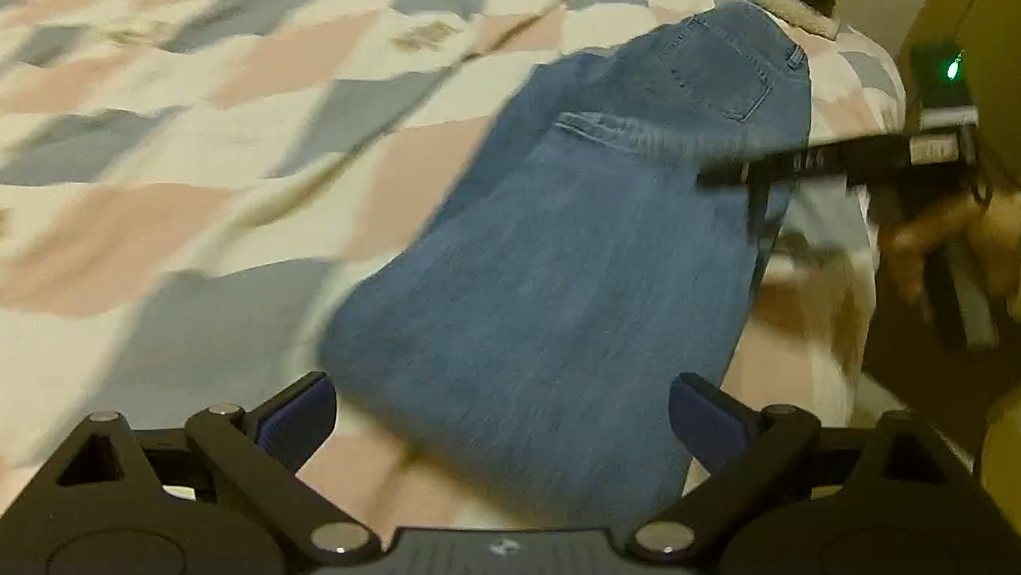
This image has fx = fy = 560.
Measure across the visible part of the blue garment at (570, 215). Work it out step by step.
Real size: about 21.3 cm
Opposite edges: (475, 158), (744, 322)
Apparent size = sqrt((744 - 475)^2 + (322 - 158)^2) = 315 px
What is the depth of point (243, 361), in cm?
27.7
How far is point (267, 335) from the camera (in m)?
0.292
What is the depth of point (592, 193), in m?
0.397
